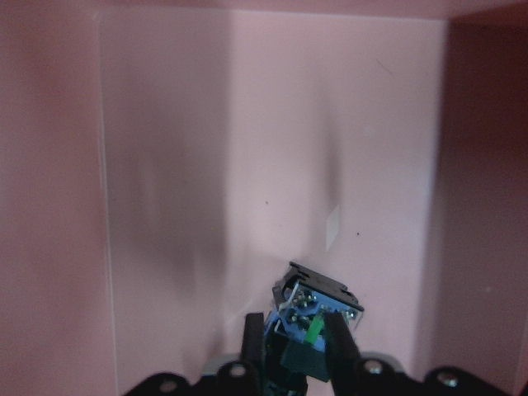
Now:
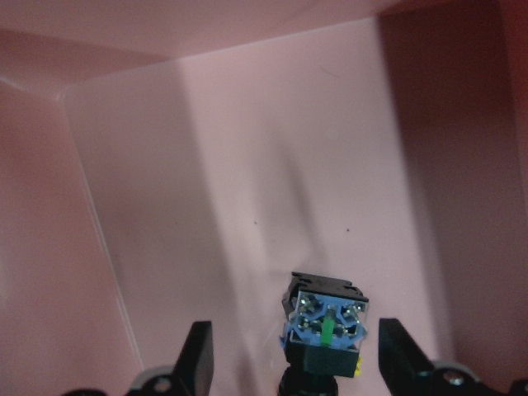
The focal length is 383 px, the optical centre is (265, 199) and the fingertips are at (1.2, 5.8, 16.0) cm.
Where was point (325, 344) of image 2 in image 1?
[308, 343]
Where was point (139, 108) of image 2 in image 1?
[178, 50]
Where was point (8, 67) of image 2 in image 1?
out of view
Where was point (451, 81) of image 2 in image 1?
[503, 110]
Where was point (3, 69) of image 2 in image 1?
out of view
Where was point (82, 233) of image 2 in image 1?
[85, 168]
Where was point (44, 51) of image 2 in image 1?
out of view
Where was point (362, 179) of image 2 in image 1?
[387, 186]
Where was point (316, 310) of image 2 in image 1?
[308, 307]
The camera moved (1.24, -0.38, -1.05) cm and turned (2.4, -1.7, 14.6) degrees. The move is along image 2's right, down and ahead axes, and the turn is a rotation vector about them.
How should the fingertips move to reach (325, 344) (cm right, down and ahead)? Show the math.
Match in image 1: (308, 343)
Lens distortion: small
With the camera's turn undone = (308, 343) rotated by (-2.4, 1.7, -14.6) degrees = (358, 345)
Shift in x = 358 - 325 = 33 px
Pixels from centre = 358 - 265 = 93 px
Depth = (focal length · move right - pixels from centre · move ahead) / shift = (383 · 1.24 - 93 · (-1.05)) / 33 = (474.92 - (-97.65)) / 33 = 572.57 / 33 = 17.4 cm
Right of the camera = (x - centre x) · depth / focal length = (325 - 265) · 17.4 / 383 = 2.7 cm
Down from the camera = (y - centre y) · depth / focal length = (344 - 199) · 17.4 / 383 = 6.6 cm
From the fingertips = (right, down, depth) - fingertips = (2.7, 6.6, 17.4) - (1.2, 5.8, 16.0) = (1.5, 0.8, 1.4) cm
Would the fingertips close on that exact spot? maybe
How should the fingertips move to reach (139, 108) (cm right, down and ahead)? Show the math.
Match in image 1: (178, 50)
Lens distortion: small
With the camera's turn undone = (178, 50) rotated by (-2.4, 1.7, -14.6) degrees = (159, 94)
Shift in x = 159 - 139 = 20 px
Pixels from centre = 159 - 265 = -106 px
Depth = (focal length · move right - pixels from centre · move ahead) / shift = (383 · 1.24 - (-106) · (-1.05)) / 20 = (474.92 - 111.3) / 20 = 363.62 / 20 = 18.2 cm
Right of the camera = (x - centre x) · depth / focal length = (139 - 265) · 18.2 / 383 = -6.0 cm
Down from the camera = (y - centre y) · depth / focal length = (108 - 199) · 18.2 / 383 = -4.3 cm
From the fingertips = (right, down, depth) - fingertips = (-6.0, -4.3, 18.2) - (1.2, 5.8, 16.0) = (-7.2, -10.1, 2.2) cm
Would the fingertips close on that exact spot? no
